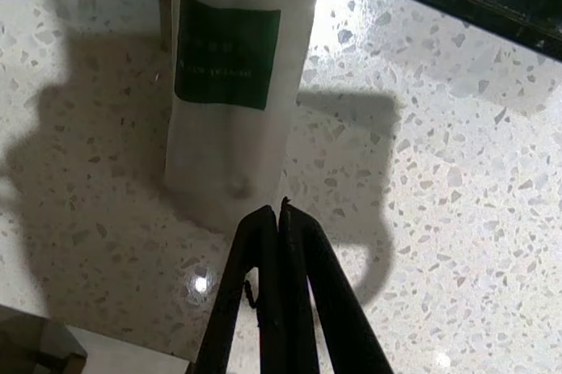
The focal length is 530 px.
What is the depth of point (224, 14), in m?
0.119
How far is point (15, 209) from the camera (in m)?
0.192
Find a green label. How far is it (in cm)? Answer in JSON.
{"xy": [228, 36], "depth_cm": 12.2}
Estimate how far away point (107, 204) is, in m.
0.190
